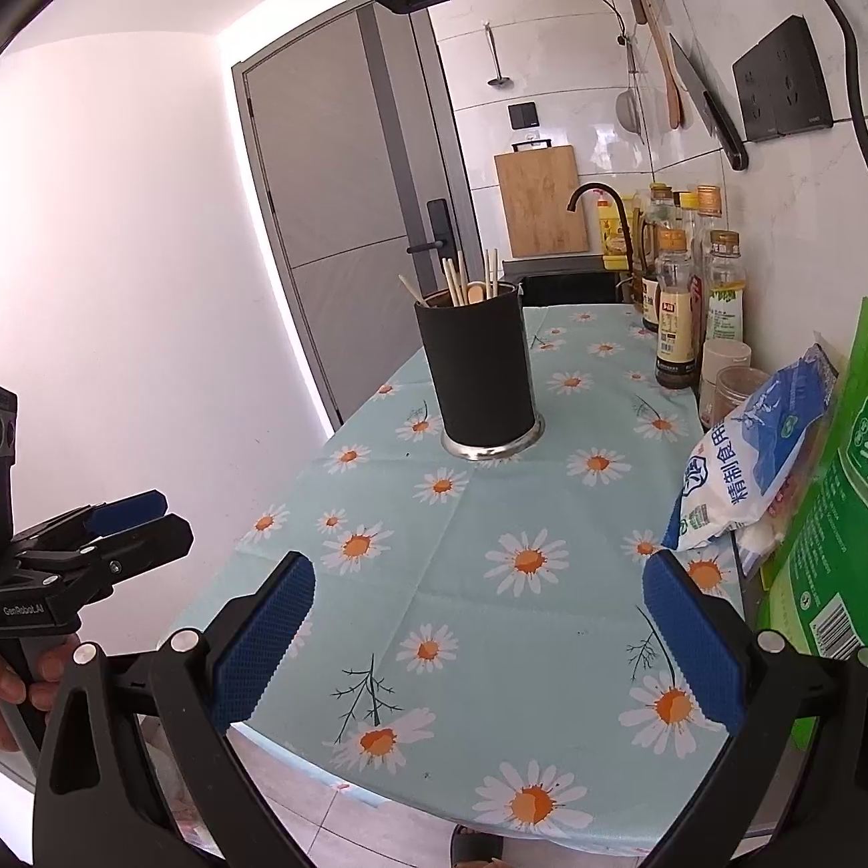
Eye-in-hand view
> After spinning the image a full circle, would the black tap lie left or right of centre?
Right
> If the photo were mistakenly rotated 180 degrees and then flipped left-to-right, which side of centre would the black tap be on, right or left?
Right
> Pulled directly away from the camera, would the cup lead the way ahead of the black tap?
No
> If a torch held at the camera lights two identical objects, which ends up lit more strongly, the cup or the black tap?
The cup
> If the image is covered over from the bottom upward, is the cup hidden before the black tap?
Yes
